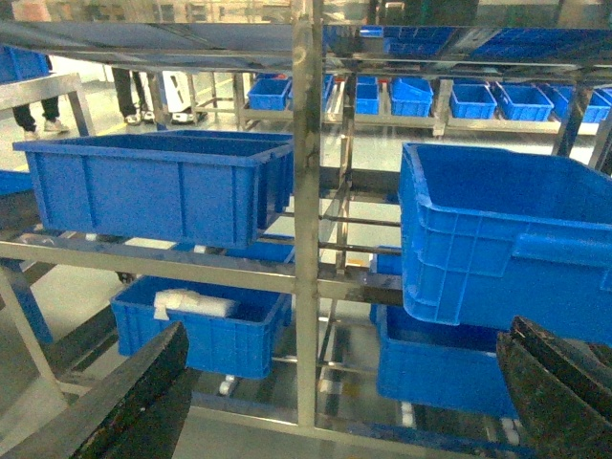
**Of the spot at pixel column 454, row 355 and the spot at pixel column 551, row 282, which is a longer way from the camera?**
spot at pixel column 454, row 355

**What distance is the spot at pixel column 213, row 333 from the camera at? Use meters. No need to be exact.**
0.93

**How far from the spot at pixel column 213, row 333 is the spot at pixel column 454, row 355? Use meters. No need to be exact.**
0.55

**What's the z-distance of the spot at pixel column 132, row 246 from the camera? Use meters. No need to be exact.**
0.76

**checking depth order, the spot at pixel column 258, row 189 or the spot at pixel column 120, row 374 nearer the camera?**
spot at pixel column 120, row 374

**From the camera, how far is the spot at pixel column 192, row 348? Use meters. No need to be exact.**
0.96

